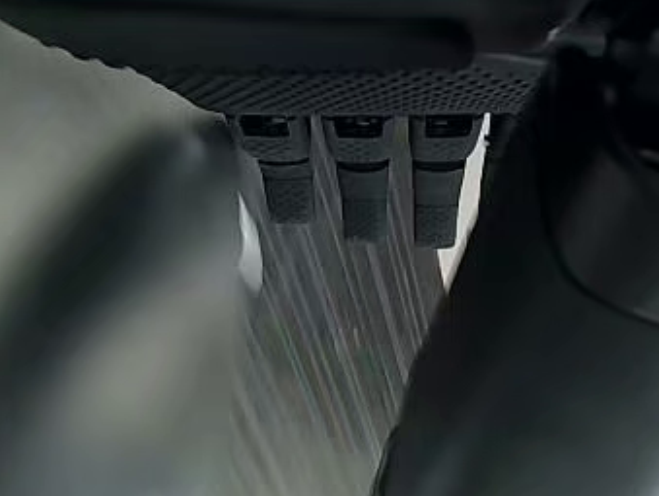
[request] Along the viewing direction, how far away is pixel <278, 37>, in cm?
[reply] 6.3 centimeters.
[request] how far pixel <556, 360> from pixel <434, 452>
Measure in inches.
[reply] 1.0 inches.
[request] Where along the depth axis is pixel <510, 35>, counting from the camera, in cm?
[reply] 6.0 centimeters.
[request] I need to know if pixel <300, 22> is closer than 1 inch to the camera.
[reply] No.
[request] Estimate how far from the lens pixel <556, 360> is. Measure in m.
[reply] 0.065 meters.
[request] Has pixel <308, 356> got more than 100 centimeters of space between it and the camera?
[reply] No.
